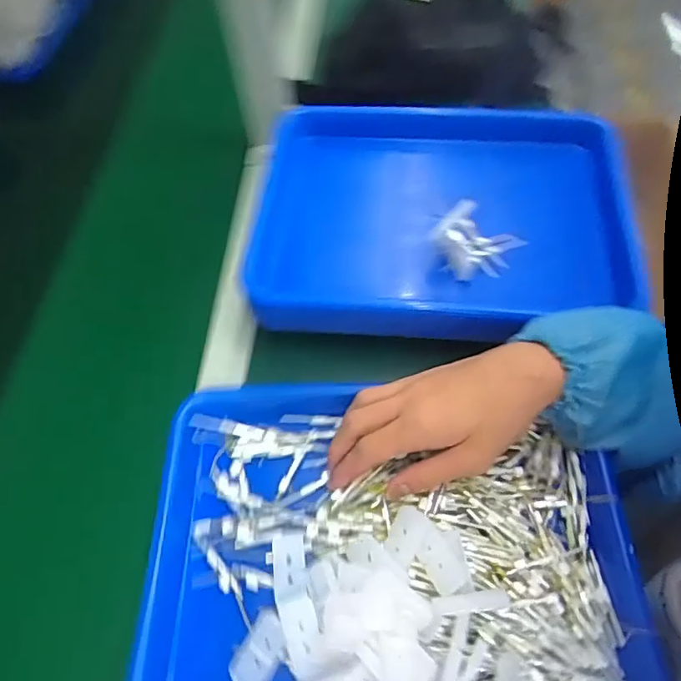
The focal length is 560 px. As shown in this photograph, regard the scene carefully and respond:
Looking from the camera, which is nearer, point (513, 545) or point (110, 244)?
point (513, 545)

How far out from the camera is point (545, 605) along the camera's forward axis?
0.367 metres

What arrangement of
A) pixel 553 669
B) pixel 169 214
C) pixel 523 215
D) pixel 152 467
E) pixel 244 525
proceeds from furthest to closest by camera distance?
pixel 152 467, pixel 169 214, pixel 523 215, pixel 244 525, pixel 553 669

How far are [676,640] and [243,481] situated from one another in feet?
1.023

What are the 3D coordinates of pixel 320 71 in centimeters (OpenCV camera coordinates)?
(-2.4, -32.1, 66.3)

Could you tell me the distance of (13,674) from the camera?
586 millimetres

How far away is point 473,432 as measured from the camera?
1.234 feet

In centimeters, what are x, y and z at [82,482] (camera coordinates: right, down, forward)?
(-31.2, 17.2, 67.2)

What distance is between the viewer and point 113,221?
1.929ft

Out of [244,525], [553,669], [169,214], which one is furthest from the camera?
[169,214]

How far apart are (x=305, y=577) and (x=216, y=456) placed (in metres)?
0.118

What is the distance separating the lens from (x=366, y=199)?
0.545 metres

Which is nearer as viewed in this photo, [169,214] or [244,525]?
[244,525]

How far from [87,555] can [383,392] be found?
1.531 ft

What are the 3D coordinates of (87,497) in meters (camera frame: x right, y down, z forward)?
(-0.306, 0.190, 0.673)

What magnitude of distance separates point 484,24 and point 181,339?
1.686 ft

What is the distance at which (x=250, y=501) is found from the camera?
423 mm

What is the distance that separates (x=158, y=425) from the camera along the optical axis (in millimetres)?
702

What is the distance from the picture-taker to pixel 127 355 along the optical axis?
0.672 meters

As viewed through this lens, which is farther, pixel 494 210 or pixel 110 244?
pixel 110 244

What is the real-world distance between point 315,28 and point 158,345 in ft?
2.741

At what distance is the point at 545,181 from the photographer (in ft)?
1.759

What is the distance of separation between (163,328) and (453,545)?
444mm
